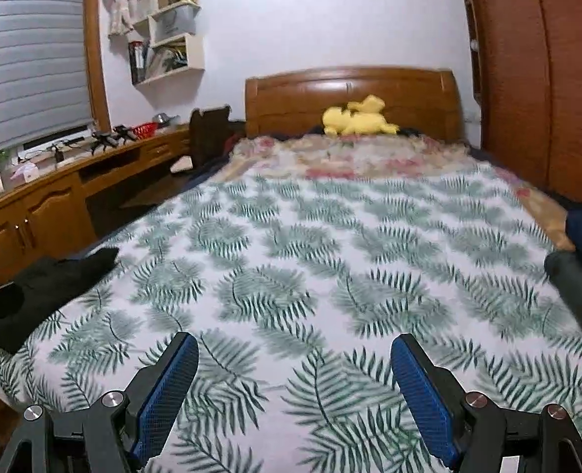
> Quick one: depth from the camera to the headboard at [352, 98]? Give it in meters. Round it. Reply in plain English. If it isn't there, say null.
It's about 1.8 m away.
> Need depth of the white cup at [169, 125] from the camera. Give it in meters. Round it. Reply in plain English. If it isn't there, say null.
null
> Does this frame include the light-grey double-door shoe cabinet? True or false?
false
